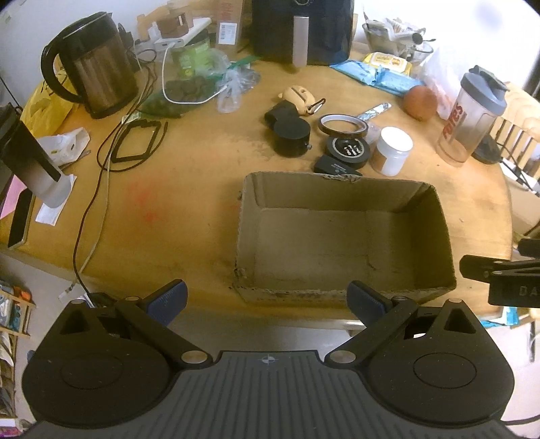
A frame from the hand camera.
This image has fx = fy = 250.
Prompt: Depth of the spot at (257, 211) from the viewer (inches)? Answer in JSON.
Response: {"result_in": 12.5}

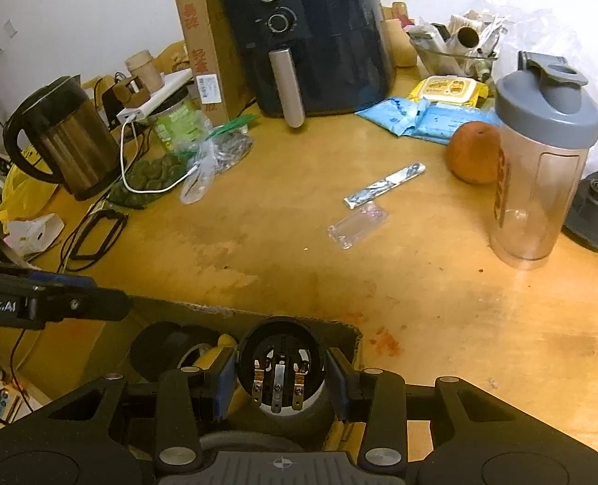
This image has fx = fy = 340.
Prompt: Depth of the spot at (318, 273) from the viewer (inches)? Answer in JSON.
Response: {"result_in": 14.3}

